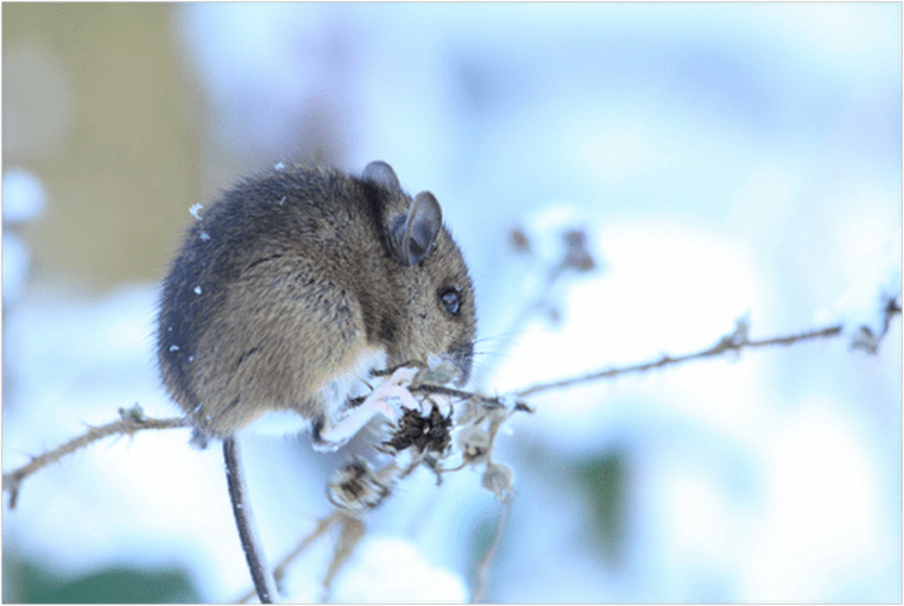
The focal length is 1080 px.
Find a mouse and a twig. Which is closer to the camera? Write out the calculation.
Mouse: at (310, 303), depth ≈ 22.3 cm
Twig: at (708, 352), depth ≈ 19.7 cm
Depths: 19.7 < 22.3
Closer: twig
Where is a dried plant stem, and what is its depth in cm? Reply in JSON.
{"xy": [490, 553], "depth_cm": 19.2}
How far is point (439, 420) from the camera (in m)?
0.192
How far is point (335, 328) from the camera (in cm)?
22.7
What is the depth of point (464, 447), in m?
0.196
